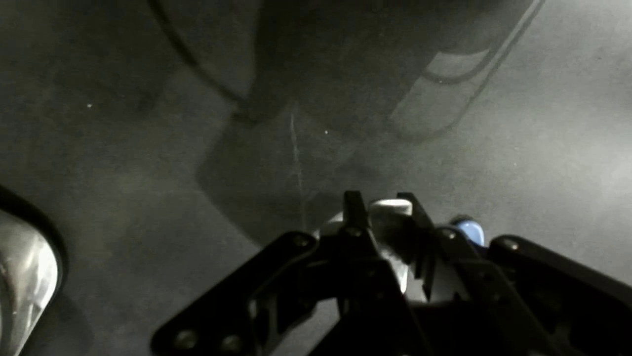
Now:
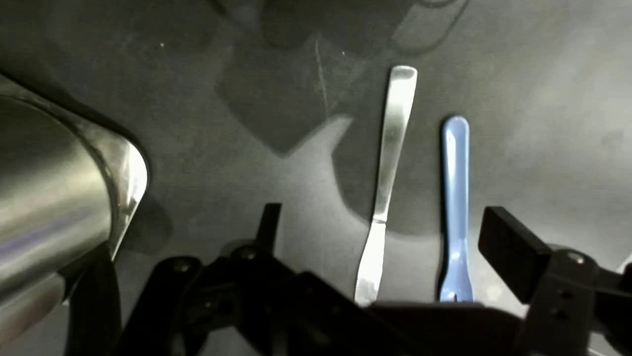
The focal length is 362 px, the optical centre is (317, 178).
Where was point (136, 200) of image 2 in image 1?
[41, 306]
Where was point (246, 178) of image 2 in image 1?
[192, 279]
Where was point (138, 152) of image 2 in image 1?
[47, 242]
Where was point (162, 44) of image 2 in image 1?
[89, 105]
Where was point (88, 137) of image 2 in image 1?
out of view
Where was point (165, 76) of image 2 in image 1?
[91, 145]
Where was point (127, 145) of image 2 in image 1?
[32, 233]
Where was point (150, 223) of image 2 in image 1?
[62, 329]
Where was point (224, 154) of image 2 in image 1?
[165, 248]
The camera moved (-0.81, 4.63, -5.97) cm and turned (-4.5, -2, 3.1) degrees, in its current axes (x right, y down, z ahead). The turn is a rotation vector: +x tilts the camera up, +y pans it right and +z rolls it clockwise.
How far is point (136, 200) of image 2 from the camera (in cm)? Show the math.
In image 1: (41, 306)
Lens distortion: small
Corrected for the turn = (41, 306) rotated by (4.5, 2, -3.1) degrees = (73, 286)
Shift in y = 286 - 200 = 86 px
Pixels from centre = 286 - 178 = 108 px
Depth = (focal length × move down - pixels from centre × move ahead) / shift = (362 × 4.63 - 108 × (-5.97)) / 86 = (1676.06 - (-644.76)) / 86 = 2320.82 / 86 = 27.0 cm
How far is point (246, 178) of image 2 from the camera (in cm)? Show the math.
In image 1: (192, 279)
Lens distortion: small
Corrected for the turn = (192, 279) rotated by (4.5, 2, -3.1) degrees = (213, 254)
Shift in y = 254 - 178 = 76 px
Pixels from centre = 254 - 178 = 76 px
Depth = (focal length × move down - pixels from centre × move ahead) / shift = (362 × 4.63 - 76 × (-5.97)) / 76 = (1676.06 - (-453.72)) / 76 = 2129.78 / 76 = 28.0 cm
